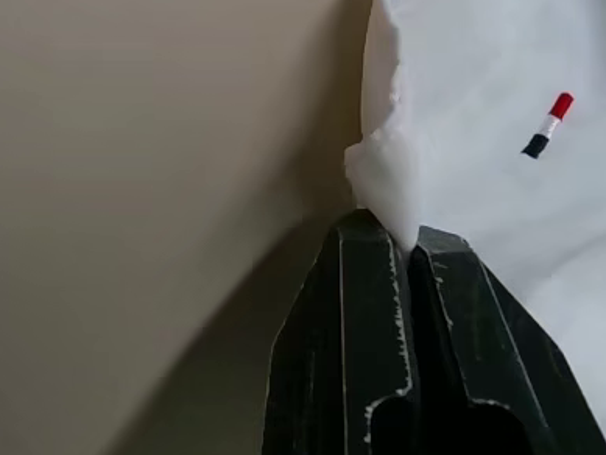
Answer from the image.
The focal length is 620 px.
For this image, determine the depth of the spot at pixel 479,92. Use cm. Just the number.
10.4
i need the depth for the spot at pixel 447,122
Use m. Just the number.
0.099
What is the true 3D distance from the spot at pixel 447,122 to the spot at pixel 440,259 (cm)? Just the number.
3.4
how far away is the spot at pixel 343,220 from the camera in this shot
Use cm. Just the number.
8.1
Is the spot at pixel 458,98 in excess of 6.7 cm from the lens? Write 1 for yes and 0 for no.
1
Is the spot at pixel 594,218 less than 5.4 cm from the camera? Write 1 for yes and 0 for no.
0
